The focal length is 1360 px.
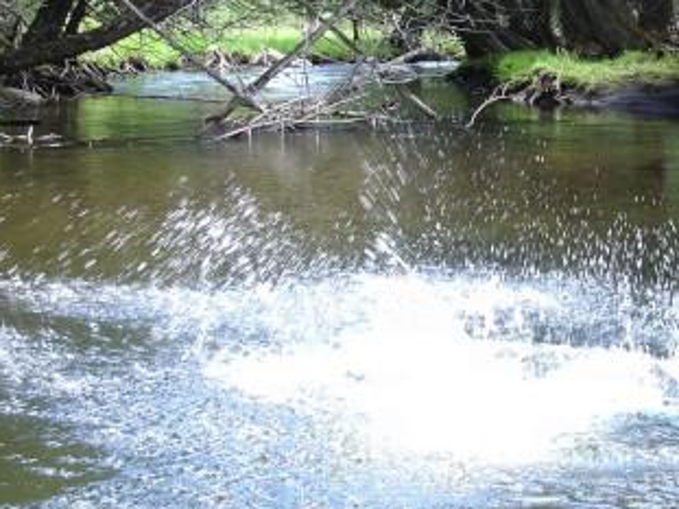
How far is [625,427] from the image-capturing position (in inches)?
314

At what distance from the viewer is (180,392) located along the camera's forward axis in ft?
28.9

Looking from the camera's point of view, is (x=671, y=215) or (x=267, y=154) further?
(x=267, y=154)

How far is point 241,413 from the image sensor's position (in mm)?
8398

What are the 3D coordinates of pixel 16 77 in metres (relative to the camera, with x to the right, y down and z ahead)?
(-7.04, -3.86, 30.82)

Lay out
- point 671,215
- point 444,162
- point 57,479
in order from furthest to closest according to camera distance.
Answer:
point 444,162 → point 671,215 → point 57,479

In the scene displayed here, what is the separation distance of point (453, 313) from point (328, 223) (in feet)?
14.8

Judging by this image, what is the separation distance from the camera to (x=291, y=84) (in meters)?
34.7

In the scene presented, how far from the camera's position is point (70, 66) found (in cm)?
3305

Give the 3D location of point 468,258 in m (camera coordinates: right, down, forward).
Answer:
(1.26, 0.04, 13.32)

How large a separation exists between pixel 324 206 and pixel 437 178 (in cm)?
295

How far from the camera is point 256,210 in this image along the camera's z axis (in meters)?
16.2

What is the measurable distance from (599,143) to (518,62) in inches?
497

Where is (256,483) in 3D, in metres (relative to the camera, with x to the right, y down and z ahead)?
(-0.43, 1.21, 7.18)

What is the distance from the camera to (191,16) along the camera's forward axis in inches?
802

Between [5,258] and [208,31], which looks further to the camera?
[208,31]

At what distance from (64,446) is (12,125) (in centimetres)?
1742

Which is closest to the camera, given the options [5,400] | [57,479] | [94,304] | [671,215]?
[57,479]

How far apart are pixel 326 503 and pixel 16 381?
2.99 metres

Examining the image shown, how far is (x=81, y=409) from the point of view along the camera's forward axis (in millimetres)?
8421

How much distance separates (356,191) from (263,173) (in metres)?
2.16

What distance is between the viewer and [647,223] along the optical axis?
14963 mm
